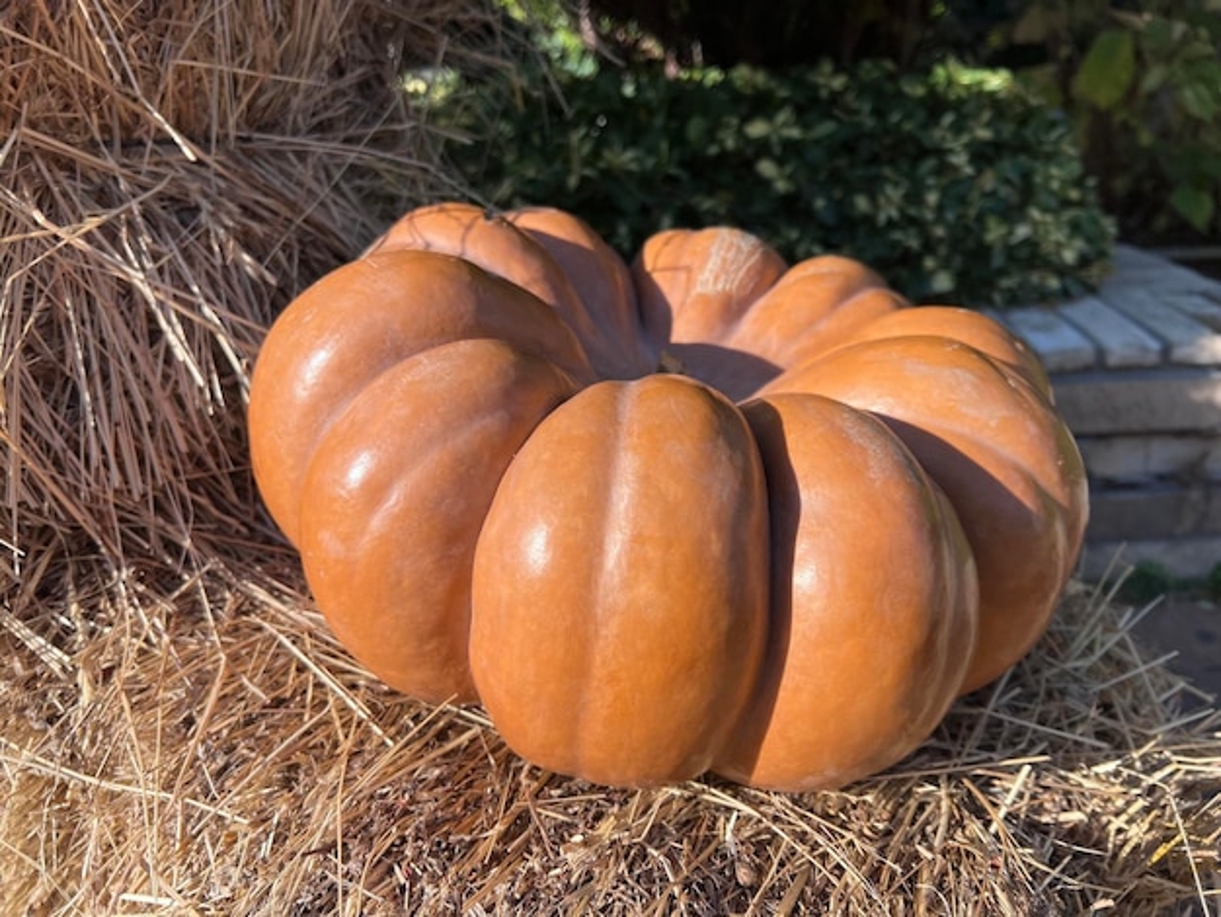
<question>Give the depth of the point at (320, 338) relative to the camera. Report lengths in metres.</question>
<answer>1.40 m</answer>
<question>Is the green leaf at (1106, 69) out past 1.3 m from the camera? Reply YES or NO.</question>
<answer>YES</answer>
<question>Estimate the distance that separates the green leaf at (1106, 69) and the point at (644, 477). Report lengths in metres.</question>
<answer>1.47 m</answer>
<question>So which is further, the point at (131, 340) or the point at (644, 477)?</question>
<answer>the point at (131, 340)</answer>
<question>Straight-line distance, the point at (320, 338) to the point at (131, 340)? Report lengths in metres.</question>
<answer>0.26 m</answer>
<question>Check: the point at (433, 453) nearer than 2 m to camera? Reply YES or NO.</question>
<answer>YES</answer>
